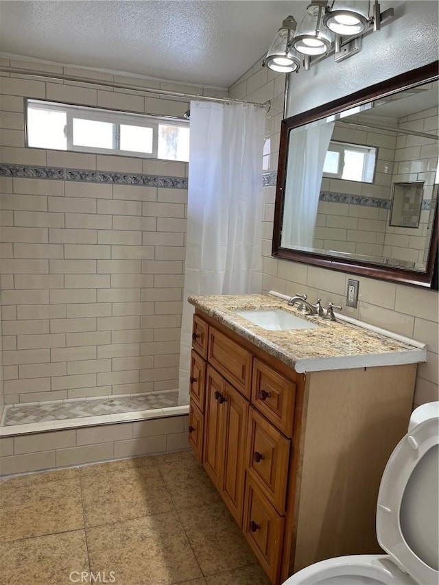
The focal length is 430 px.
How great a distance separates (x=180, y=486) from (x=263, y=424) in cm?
97

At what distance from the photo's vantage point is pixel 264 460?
5.08 feet

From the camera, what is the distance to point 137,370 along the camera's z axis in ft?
10.8

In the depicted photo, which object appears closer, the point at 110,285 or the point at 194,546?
the point at 194,546

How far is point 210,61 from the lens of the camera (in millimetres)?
2705

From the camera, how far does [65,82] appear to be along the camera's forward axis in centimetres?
287

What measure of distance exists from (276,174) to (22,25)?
159 cm

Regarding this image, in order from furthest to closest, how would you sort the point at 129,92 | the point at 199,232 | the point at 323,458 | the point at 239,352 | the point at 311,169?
the point at 129,92, the point at 199,232, the point at 311,169, the point at 239,352, the point at 323,458

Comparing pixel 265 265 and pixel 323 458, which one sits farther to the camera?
pixel 265 265

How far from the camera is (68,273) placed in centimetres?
303

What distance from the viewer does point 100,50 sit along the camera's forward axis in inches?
103

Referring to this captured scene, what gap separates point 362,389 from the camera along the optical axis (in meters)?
1.42

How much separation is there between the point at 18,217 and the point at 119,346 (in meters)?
1.14

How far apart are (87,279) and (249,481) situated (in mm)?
1949

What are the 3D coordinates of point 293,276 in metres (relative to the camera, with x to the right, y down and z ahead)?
(0.39, -0.08, 2.29)

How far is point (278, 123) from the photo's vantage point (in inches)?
95.7

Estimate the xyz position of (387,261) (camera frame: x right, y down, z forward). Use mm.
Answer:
(647, -119, 1663)

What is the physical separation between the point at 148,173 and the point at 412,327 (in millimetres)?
2221

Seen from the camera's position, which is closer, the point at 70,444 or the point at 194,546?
the point at 194,546

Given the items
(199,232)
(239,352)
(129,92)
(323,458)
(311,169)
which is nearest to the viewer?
(323,458)

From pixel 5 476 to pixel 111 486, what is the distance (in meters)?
0.56

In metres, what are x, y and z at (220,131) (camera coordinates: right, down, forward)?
(0.01, -0.94, 2.53)

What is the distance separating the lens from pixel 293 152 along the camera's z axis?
7.59ft
